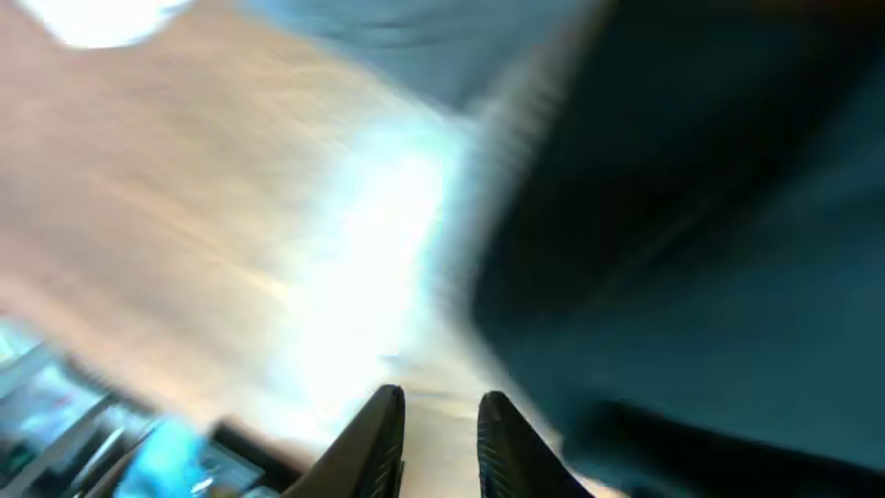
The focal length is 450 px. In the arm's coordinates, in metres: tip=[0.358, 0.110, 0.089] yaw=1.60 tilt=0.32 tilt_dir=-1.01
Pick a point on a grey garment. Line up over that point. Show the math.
Grey garment: at (437, 43)
Spot straight below the gripper: (513, 199)
Offset right in the image: about -0.030 m
Offset up in the image: about 0.053 m
Image right, in the arm's axes = (cos(yaw), sin(yaw)) = (cos(1.60), sin(1.60)) = (-0.029, 1.000)
Image up, in the arm's axes = (-sin(yaw), cos(yaw)) = (-1.000, -0.029)
Move = offset right * image right + offset up * image up = -0.030 * (-0.029, 1.000) + 0.053 * (-1.000, -0.029) = (-0.052, -0.032) m
Goal = tip + move = (0.358, 0.110) + (-0.052, -0.032) = (0.306, 0.078) m
Distance to move = sqrt((-0.052)^2 + (-0.032)^2) = 0.061 m
Lined up before the move (within 0.02 m)? 0.061 >= 0.02, so no
